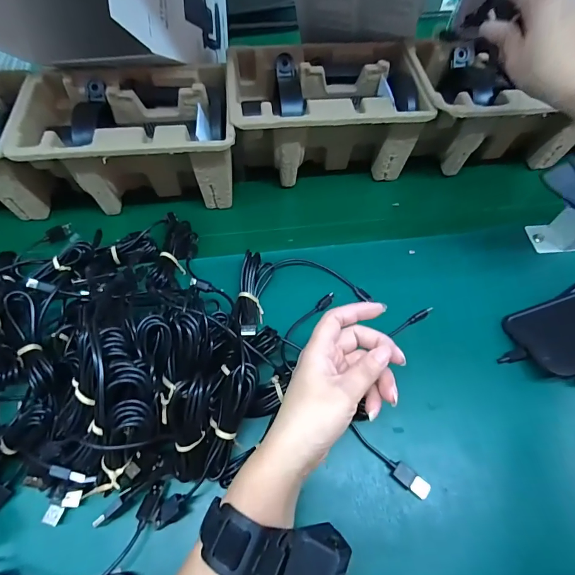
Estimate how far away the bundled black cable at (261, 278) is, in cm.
40.1
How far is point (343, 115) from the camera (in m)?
0.42
